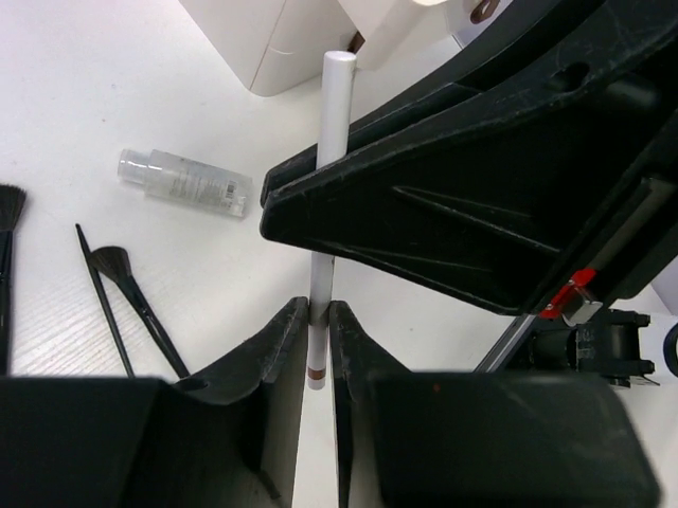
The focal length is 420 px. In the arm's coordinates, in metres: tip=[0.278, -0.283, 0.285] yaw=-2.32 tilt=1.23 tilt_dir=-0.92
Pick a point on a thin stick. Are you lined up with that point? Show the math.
Thin stick: pixel (340, 62)
Spot straight below the gripper: (319, 307)
Offset right in the picture ≈ -0.025 m, ignoring height (the point only appears right of the landing spot because of the viewpoint)
Offset up in the picture ≈ 0.043 m
Picture right, in the arm's axes = (cos(yaw), sin(yaw)) = (cos(-2.32), sin(-2.32)) = (-0.681, -0.732)
Picture up, in the arm's axes = (-sin(yaw), cos(yaw)) = (0.732, -0.681)
Move = offset right × picture right + offset up × picture up = -0.025 × (-0.681, -0.732) + 0.043 × (0.732, -0.681) = (0.049, -0.011) m
Target = tip + move = (0.278, -0.283) + (0.049, -0.011) = (0.327, -0.294) m
Distance to move = √(0.049² + (-0.011)²) = 0.050 m
Lined up (within 0.02 m)? 0.050 ≥ 0.02, so no
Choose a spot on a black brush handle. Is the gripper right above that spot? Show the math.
Black brush handle: pixel (130, 288)
Spot straight below the gripper: (319, 307)
Offset right in the picture ≈ -0.069 m
Offset up in the picture ≈ 0.057 m
Picture right, in the arm's axes = (cos(yaw), sin(yaw)) = (cos(-2.32), sin(-2.32)) = (-0.681, -0.732)
Picture up, in the arm's axes = (-sin(yaw), cos(yaw)) = (0.732, -0.681)
Move = offset right × picture right + offset up × picture up = -0.069 × (-0.681, -0.732) + 0.057 × (0.732, -0.681) = (0.089, 0.012) m
Target = tip + move = (0.278, -0.283) + (0.089, 0.012) = (0.367, -0.271) m
Distance to move = √(0.089² + 0.012²) = 0.090 m
Lined up (within 0.02 m)? 0.090 ≥ 0.02, so no
